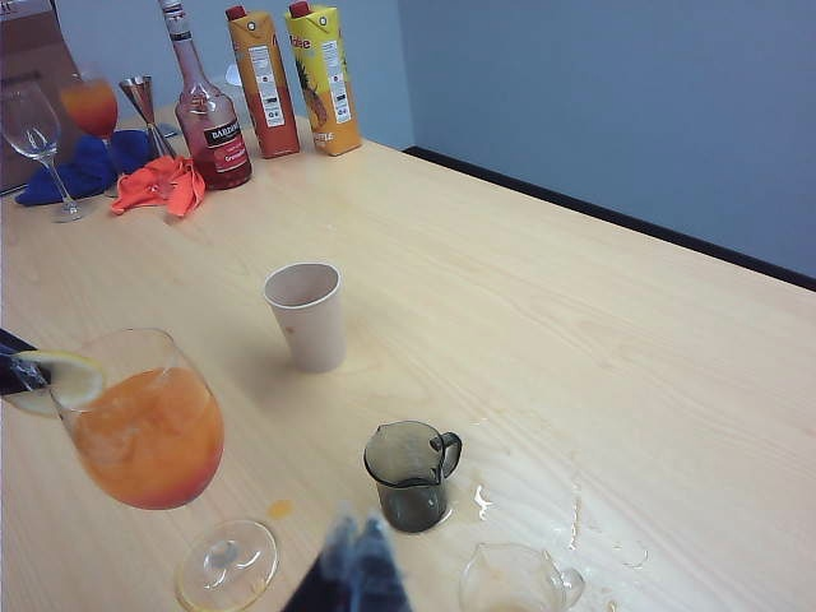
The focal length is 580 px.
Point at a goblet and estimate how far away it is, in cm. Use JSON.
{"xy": [144, 440], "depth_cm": 31.0}
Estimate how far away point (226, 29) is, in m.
2.088
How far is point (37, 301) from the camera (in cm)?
75.2
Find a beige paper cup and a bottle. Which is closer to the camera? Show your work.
Beige paper cup: pixel (307, 318), depth ≈ 52.8 cm
Bottle: pixel (211, 121), depth ≈ 91.9 cm
Depths: 52.8 < 91.9
Closer to the camera: beige paper cup
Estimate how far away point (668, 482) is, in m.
0.443
